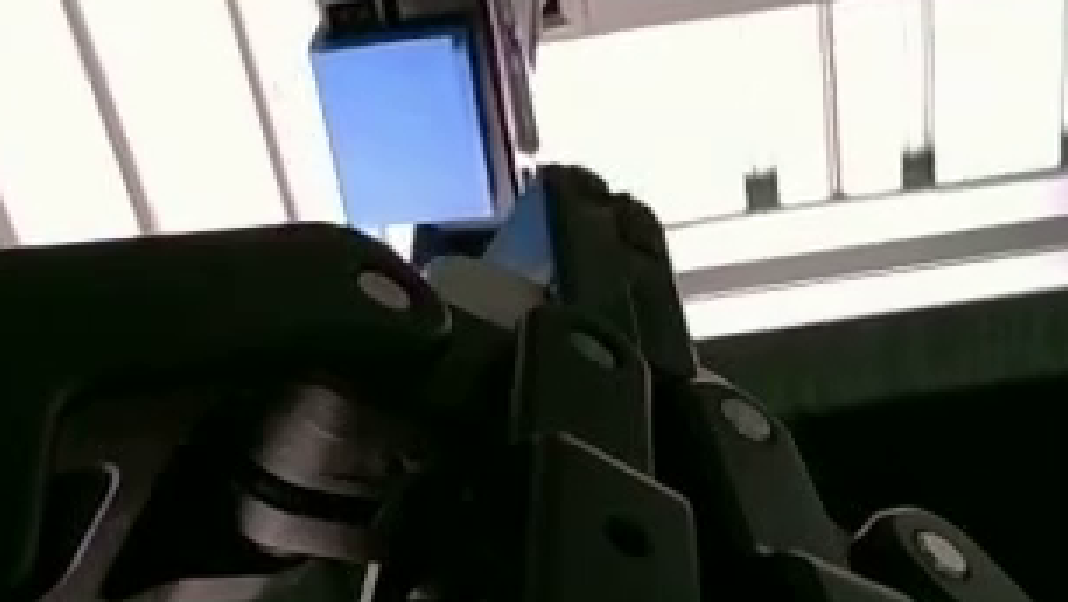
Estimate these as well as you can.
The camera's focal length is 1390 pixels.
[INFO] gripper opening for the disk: 0.8 inches
